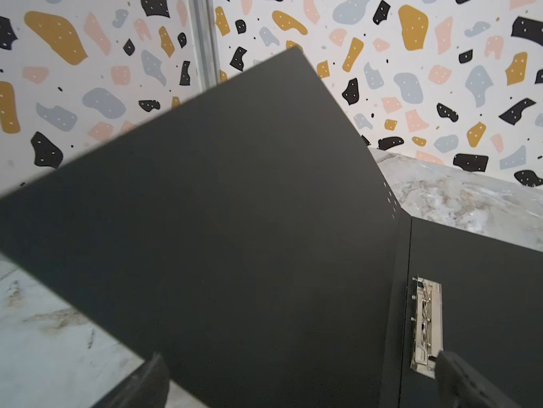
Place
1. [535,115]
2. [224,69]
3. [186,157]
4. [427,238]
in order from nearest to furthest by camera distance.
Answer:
[186,157] < [427,238] < [535,115] < [224,69]

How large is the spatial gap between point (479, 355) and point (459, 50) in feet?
1.329

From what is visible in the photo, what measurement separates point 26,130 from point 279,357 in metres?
0.388

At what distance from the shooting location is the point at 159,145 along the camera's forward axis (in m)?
0.110

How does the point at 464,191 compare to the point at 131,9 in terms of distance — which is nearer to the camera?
the point at 464,191

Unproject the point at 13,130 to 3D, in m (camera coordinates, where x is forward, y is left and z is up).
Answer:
(0.340, 0.283, 0.075)

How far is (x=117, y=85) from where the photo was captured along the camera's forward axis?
0.434 m

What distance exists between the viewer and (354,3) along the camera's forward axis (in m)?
0.426

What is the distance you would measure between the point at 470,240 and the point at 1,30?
0.569 meters

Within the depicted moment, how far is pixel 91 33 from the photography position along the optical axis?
0.390 metres

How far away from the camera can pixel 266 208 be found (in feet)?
0.474

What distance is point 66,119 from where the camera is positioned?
1.258 feet

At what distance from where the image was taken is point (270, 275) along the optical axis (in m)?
0.135

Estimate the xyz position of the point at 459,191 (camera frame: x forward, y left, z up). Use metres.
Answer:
(0.401, -0.303, 0.018)

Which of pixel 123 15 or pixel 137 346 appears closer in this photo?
pixel 137 346

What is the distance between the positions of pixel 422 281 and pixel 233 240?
0.787 ft

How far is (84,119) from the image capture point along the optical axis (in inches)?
15.86

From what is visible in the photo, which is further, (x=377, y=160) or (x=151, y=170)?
(x=377, y=160)

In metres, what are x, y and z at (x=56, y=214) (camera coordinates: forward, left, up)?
(0.080, 0.057, -0.003)

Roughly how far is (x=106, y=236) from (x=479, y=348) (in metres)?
0.298

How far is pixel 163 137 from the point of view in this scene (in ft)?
0.367

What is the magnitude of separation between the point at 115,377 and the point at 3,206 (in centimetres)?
20.5

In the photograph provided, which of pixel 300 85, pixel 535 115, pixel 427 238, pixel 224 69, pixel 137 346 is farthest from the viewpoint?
pixel 224 69
